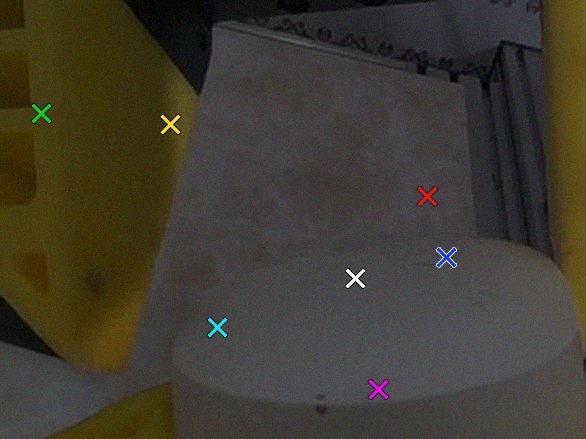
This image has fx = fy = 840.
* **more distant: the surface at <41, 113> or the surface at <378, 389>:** the surface at <41, 113>
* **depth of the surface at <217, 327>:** 3.3 in
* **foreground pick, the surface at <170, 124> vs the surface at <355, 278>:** the surface at <355, 278>
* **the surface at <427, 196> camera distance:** 22.5 in
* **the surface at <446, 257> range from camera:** 3.5 in
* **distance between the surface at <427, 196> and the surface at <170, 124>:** 17.2 in
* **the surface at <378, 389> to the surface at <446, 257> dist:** 1.0 in
